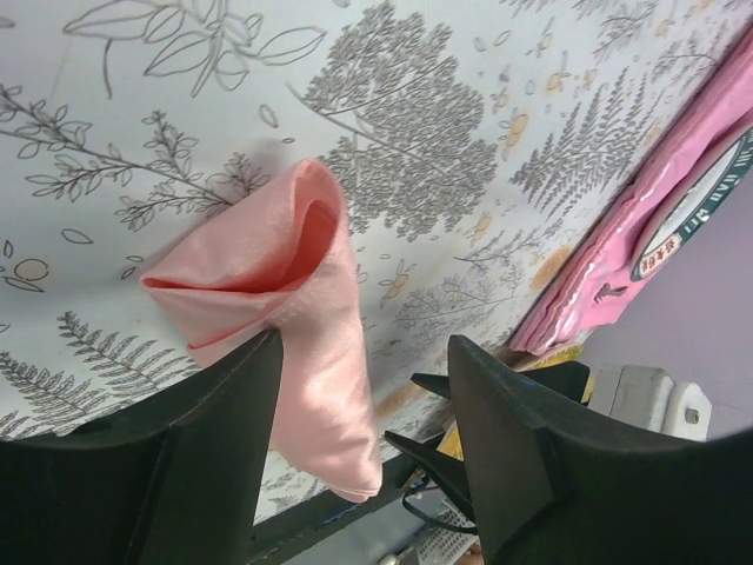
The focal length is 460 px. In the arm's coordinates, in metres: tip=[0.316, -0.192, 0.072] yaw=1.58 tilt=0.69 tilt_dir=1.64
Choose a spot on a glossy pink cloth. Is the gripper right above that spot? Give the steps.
Glossy pink cloth: at (267, 264)
Spot straight below the gripper: (336, 315)
Offset right in the picture ≈ -0.014 m
Offset up in the picture ≈ 0.021 m
Picture right, in the arm's axes = (cos(yaw), sin(yaw)) = (cos(1.58), sin(1.58)) = (-0.009, 1.000)
Picture up, in the arm's axes = (-sin(yaw), cos(yaw)) = (-1.000, -0.009)
Move = offset right × picture right + offset up × picture up = -0.014 × (-0.009, 1.000) + 0.021 × (-1.000, -0.009) = (-0.021, -0.014) m
New position = tip + move = (0.316, -0.192) + (-0.021, -0.014) = (0.295, -0.206) m
Length of the move = √((-0.021)² + (-0.014)²) = 0.025 m
Lined up (within 0.02 m)? 0.025 ≥ 0.02, so no
